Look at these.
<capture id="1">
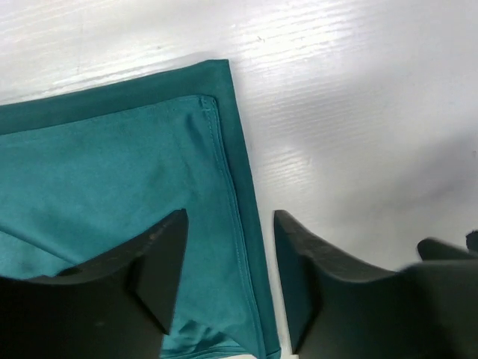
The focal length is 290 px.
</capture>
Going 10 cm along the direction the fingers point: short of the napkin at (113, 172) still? No.
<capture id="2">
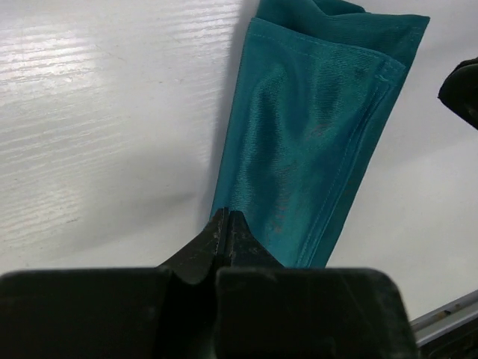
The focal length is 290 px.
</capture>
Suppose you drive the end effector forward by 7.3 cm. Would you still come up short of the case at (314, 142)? No.
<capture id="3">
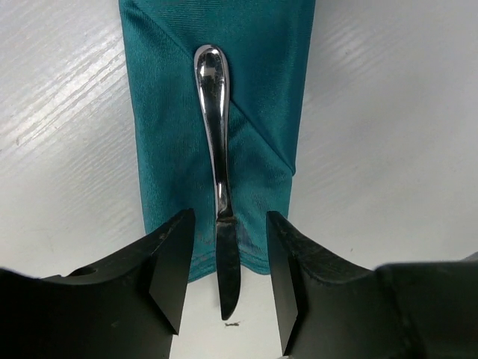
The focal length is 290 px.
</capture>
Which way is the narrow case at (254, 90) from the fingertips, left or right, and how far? Around 1.3 cm to the right.
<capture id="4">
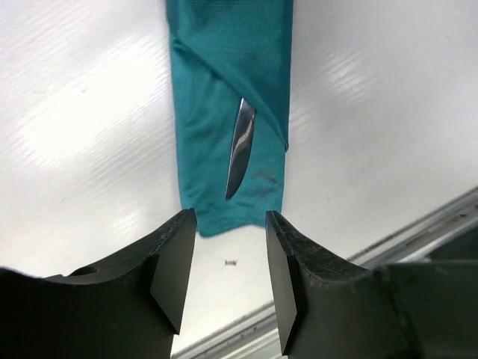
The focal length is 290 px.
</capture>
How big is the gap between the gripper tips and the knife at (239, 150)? approx 10.2 cm
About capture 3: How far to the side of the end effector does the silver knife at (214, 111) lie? Probably 0.8 cm to the left.
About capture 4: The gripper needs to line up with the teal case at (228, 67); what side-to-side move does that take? It's 0.3 cm to the left.
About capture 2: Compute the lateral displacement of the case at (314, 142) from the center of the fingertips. Best guess: 4.7 cm to the right.
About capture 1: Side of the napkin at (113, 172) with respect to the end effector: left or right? My answer: left.
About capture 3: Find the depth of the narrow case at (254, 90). Looks like 15.3 cm.
